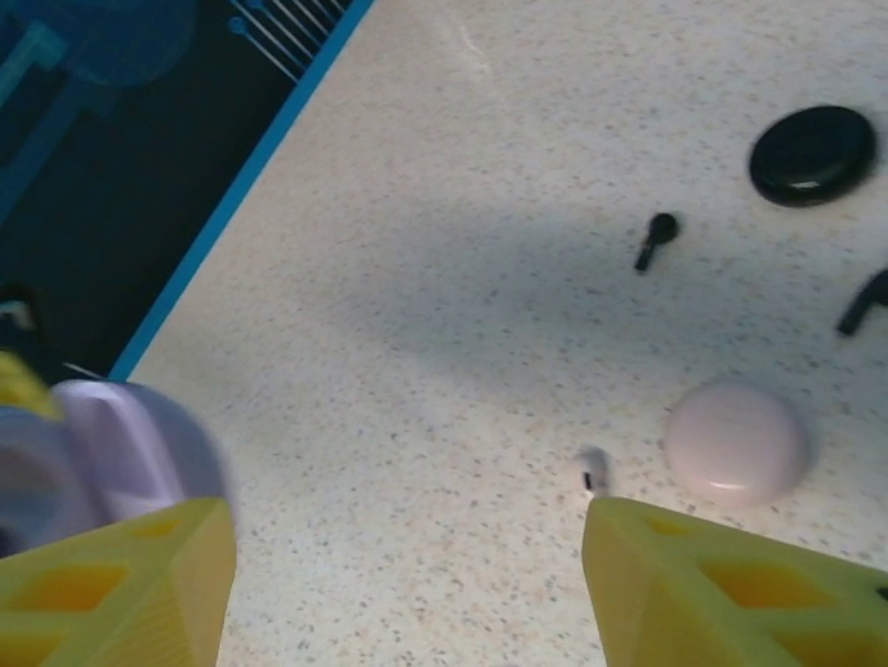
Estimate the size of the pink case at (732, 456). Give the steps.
Actual size ~ 4.6 cm
Endpoints: (716, 501), (758, 389)
Size in the image = sqrt((758 - 716)**2 + (501 - 389)**2) = 120 px
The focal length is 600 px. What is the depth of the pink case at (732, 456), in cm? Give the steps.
Distance from the camera = focal length * actual size / size in the image = 600 * 4.6 / 120 = 23.0 cm
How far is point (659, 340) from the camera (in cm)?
28.4
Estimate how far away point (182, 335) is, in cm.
60.3
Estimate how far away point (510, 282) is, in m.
0.361
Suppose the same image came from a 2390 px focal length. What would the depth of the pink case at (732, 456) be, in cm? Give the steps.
Distance from the camera = focal length * actual size / size in the image = 2390 * 4.6 / 120 = 91.6 cm
